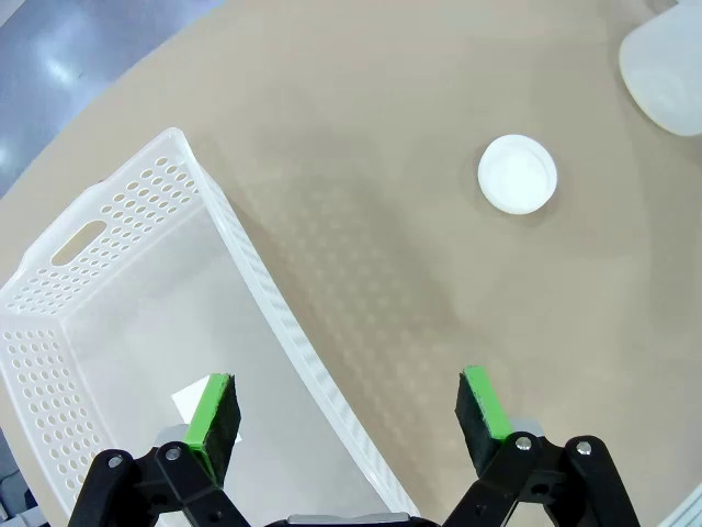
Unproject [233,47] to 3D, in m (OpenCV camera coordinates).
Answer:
(-0.099, -0.189, 0.291)

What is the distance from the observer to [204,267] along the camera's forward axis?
265 millimetres

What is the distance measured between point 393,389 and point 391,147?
6.36 inches

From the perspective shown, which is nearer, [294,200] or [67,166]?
[294,200]

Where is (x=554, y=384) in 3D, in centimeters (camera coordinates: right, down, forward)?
(13.6, 7.6, 23.3)

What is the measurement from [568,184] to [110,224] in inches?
12.39

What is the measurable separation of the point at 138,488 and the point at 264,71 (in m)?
0.293

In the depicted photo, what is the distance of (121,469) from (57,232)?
18.9 cm

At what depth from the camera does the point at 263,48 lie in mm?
287

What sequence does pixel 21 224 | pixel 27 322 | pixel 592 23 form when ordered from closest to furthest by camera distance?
pixel 27 322 → pixel 592 23 → pixel 21 224

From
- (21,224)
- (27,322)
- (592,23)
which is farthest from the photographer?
(21,224)

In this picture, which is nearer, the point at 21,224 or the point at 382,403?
the point at 382,403

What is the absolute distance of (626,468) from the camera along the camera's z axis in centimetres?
21.7

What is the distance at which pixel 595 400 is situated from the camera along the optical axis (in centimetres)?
22.8

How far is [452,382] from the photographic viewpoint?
0.241 m

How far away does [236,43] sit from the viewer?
0.291 metres

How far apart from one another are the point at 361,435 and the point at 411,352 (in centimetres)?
6.1

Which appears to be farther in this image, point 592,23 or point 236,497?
point 592,23

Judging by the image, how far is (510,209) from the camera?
0.246 metres

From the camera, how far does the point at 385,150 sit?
26.5cm

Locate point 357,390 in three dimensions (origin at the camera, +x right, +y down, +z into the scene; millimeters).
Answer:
(4, 77, 246)

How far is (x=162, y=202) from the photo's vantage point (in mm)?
243

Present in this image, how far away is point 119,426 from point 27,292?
0.409ft
